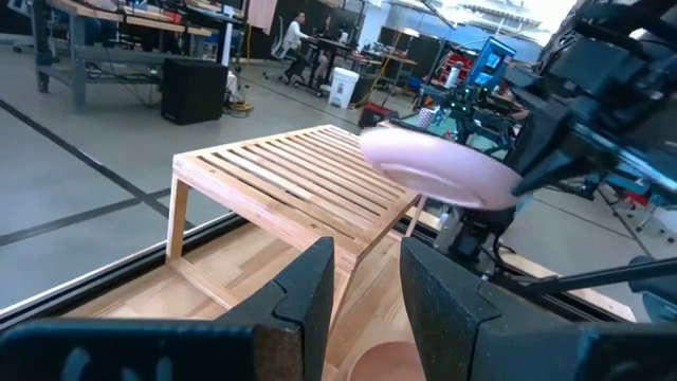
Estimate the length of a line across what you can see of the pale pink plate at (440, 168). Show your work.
True size ≈ 15.1 cm
Edges: (360, 144), (510, 191)
Size in pixels = √((510 − 360)² + (191 − 144)²) = 157 px
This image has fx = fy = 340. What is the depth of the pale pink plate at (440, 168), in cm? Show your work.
Distance from the camera = focal length × true size ÷ size in pixels = 340 × 15.1 ÷ 157 = 32.7 cm
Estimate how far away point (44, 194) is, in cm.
182.3
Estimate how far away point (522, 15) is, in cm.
440.2
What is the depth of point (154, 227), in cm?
183.5
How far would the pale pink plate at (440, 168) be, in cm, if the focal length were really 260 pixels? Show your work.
Distance from the camera = focal length × true size ÷ size in pixels = 260 × 15.1 ÷ 157 = 25.0 cm
